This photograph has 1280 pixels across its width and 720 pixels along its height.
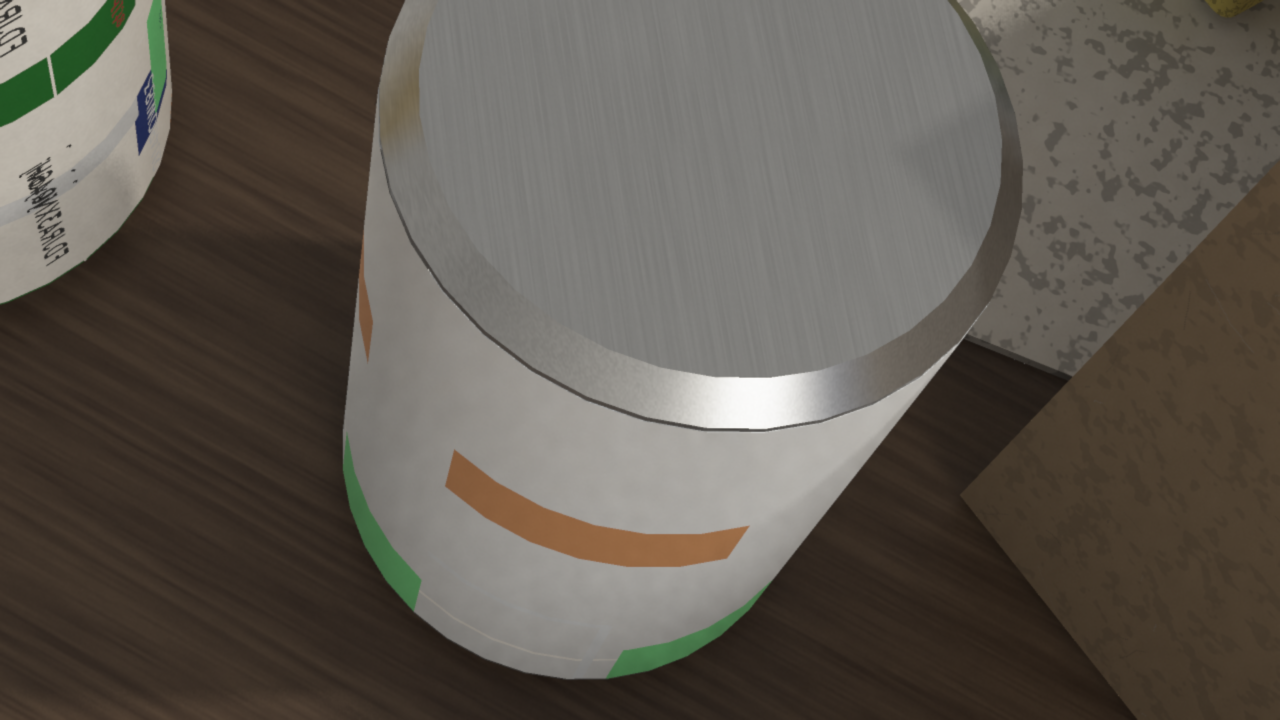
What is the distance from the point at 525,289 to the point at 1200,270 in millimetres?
92

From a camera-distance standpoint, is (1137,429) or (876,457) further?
(876,457)

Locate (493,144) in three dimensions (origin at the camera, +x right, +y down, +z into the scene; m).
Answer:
(-0.016, -0.023, 0.203)

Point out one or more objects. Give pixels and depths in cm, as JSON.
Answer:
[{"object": "can", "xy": [653, 300], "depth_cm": 19.9}]

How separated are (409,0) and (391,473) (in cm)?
7.1

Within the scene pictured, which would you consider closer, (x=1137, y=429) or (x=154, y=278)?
(x=1137, y=429)

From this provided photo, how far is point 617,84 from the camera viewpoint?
209mm

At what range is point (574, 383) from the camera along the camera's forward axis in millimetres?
197

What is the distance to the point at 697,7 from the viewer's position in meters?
0.215

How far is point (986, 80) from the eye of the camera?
0.218 m

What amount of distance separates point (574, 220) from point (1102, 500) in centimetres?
11.7

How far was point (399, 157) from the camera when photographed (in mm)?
203

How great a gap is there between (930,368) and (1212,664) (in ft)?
0.329

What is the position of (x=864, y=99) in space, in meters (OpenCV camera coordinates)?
(0.025, -0.029, 0.214)

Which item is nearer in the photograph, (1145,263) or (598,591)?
(598,591)

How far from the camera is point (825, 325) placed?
20.1 cm

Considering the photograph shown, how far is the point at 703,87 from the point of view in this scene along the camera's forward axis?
0.211 m

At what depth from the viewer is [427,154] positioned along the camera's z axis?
201 mm
